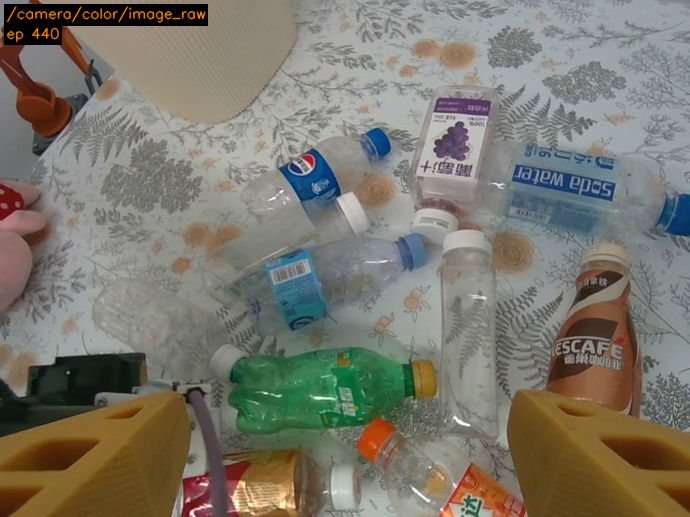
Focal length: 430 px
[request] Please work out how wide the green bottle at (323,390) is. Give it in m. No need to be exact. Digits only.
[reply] 0.06
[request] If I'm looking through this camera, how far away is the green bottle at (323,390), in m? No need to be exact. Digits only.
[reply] 0.32
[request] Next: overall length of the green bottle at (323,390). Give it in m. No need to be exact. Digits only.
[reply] 0.16
